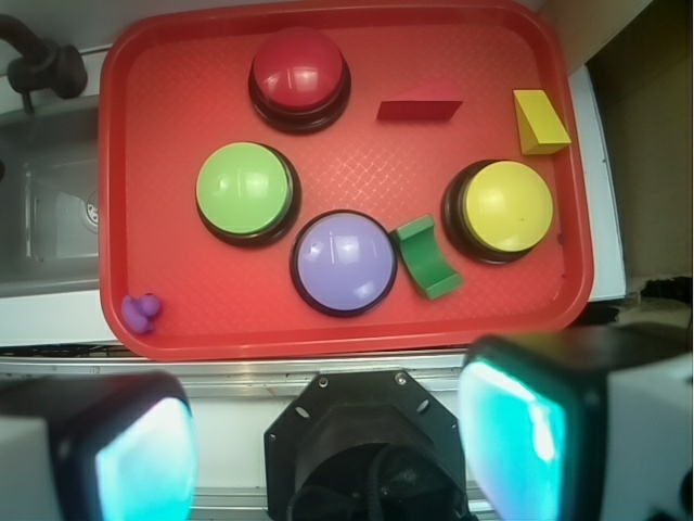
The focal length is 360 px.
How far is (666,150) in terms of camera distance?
269 millimetres

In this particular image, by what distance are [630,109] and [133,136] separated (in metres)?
0.454

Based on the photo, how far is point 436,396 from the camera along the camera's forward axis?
0.963 feet

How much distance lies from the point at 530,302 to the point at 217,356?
0.269 m

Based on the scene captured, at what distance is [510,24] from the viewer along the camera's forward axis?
31.6cm

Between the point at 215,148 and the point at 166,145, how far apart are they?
0.145ft

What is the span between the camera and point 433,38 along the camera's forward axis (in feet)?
1.044

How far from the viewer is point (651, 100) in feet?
0.911

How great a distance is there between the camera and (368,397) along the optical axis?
0.273 metres

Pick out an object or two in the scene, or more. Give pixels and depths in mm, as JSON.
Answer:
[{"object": "red wedge", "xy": [422, 102], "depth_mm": 287}, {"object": "red button", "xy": [300, 76], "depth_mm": 287}]

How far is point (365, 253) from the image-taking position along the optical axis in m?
0.275

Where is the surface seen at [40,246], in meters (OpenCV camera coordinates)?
(-0.263, -0.017, 0.308)

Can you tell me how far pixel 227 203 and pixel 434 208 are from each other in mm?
173

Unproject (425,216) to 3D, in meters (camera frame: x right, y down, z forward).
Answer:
(0.076, -0.039, 0.283)

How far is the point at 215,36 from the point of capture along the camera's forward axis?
318 mm
